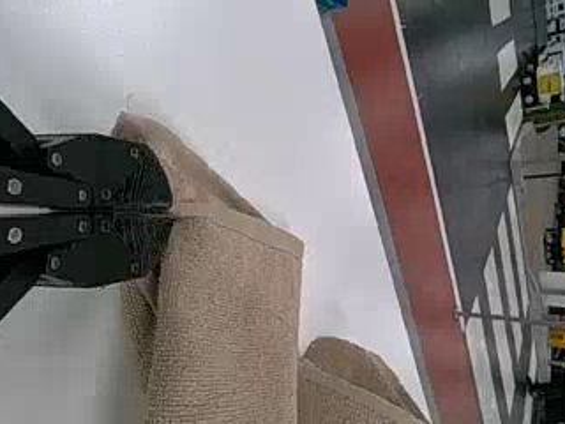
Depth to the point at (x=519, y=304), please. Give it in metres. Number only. 5.595
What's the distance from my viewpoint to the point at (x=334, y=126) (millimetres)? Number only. 371
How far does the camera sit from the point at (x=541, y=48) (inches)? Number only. 396.2
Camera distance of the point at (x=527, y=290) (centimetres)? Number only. 605.7
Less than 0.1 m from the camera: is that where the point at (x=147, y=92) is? no
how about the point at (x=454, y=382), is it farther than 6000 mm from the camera no
